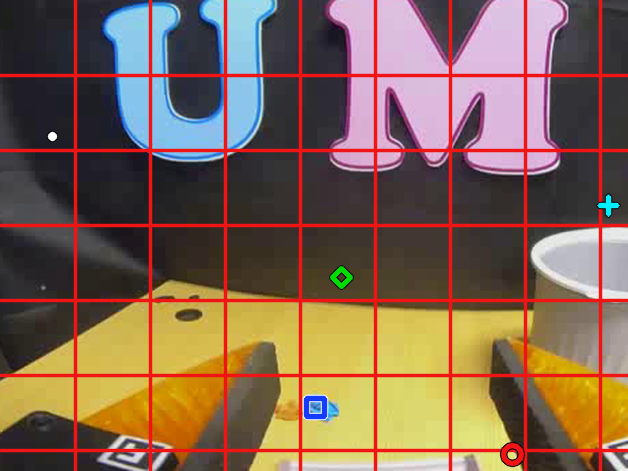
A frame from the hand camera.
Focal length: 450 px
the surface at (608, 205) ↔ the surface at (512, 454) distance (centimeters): 48
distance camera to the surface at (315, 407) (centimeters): 52
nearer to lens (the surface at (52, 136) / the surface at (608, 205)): surface at (608, 205)
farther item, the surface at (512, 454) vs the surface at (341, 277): surface at (341, 277)
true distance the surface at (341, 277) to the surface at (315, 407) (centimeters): 32
